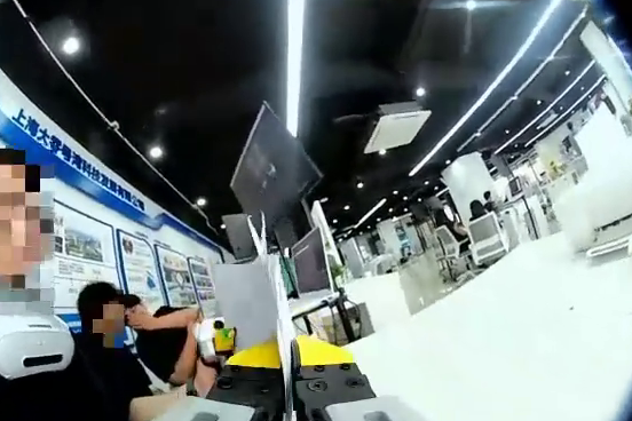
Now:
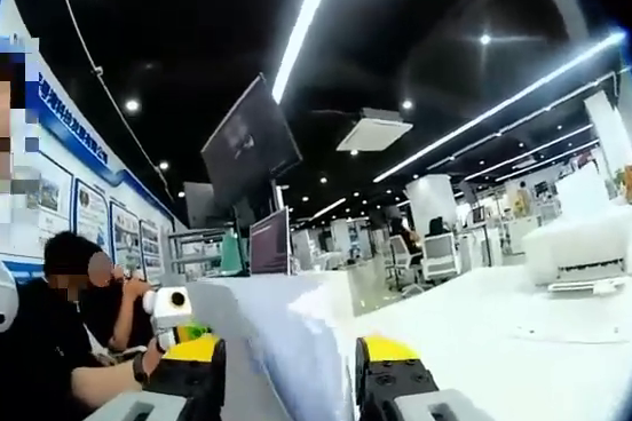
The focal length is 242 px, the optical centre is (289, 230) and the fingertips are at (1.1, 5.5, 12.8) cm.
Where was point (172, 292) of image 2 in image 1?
[213, 321]
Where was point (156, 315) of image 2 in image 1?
[201, 343]
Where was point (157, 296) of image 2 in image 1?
[202, 326]
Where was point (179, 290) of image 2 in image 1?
[219, 318]
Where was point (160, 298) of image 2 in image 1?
[205, 327]
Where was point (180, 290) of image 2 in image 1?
[220, 318]
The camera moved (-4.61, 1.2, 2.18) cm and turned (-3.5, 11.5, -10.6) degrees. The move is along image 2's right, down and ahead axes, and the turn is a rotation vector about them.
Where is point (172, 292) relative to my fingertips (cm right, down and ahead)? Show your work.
Match in image 1: (213, 321)
Lens distortion: too large to triangulate
Depth by eye ~ 31.7 cm
Right of the camera ~ -17.1 cm
Down from the camera ~ 9.0 cm
From the fingertips = (right, down, depth) - fingertips = (-17.1, 9.0, 31.7) - (1.1, 5.5, 12.8) = (-18.2, 3.5, 18.9) cm
If I closed now, would that point be between the fingertips? no
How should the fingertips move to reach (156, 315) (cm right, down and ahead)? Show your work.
Match in image 1: (201, 343)
Lens distortion: too large to triangulate
Depth by eye ~ 28.4 cm
Right of the camera ~ -18.4 cm
Down from the camera ~ 11.7 cm
From the fingertips = (right, down, depth) - fingertips = (-18.4, 11.7, 28.4) - (1.1, 5.5, 12.8) = (-19.5, 6.2, 15.6) cm
If I closed now, would that point be between the fingertips? no
